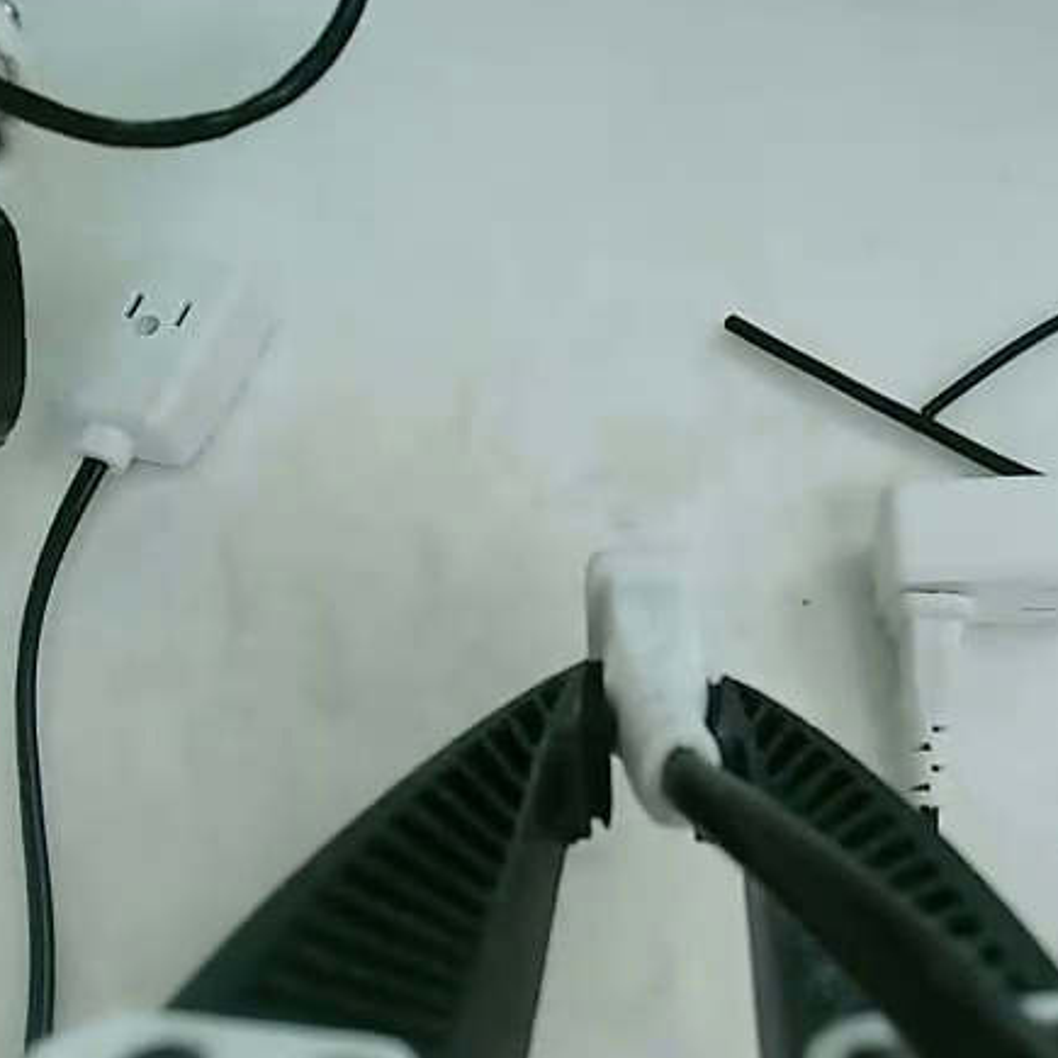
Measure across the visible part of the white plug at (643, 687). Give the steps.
Actual size: about 1.2 cm
Edge pixels: (606, 693), (705, 678)
Size in pixels = sqrt((705 - 606)^2 + (693 - 678)^2) = 100 px
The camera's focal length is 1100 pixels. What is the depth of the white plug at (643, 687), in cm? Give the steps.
Depth = focal length * actual size / size in pixels = 1100 * 1.2 / 100 = 13.2 cm
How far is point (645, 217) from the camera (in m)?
0.295
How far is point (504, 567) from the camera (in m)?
0.242
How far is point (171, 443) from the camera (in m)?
0.259
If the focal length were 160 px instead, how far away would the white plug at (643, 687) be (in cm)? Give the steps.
Depth = focal length * actual size / size in pixels = 160 * 1.2 / 100 = 1.9 cm
